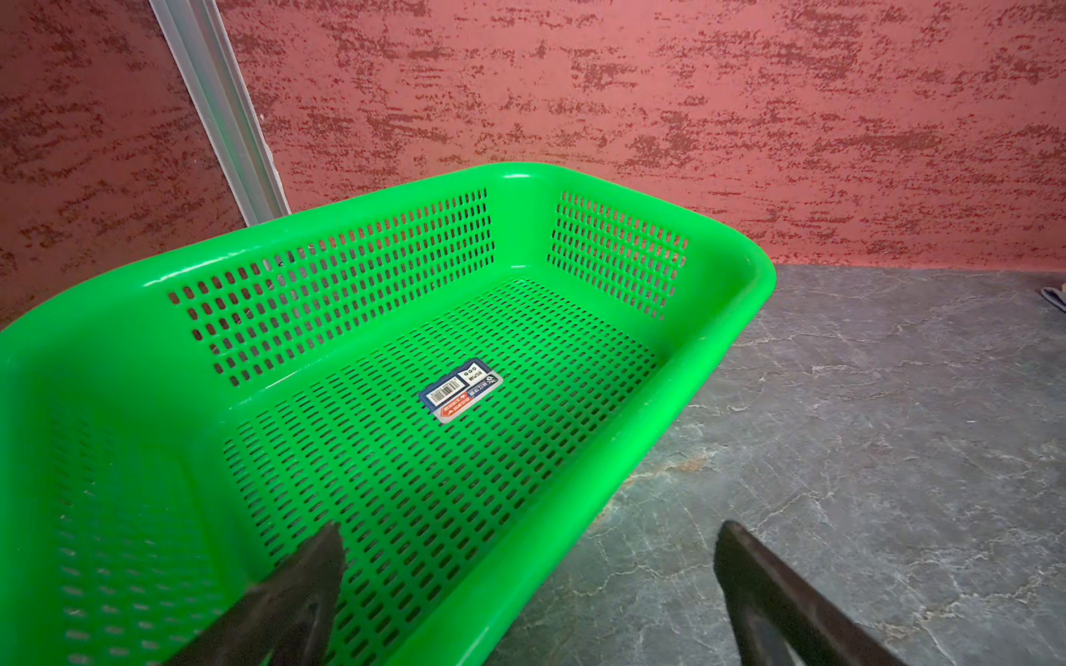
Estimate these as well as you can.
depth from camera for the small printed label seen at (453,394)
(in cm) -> 26.8 centimeters.
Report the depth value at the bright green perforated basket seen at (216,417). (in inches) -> 9.5 inches.
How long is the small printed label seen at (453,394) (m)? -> 0.052 meters.
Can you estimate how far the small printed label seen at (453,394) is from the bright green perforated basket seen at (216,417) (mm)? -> 150 millimeters.
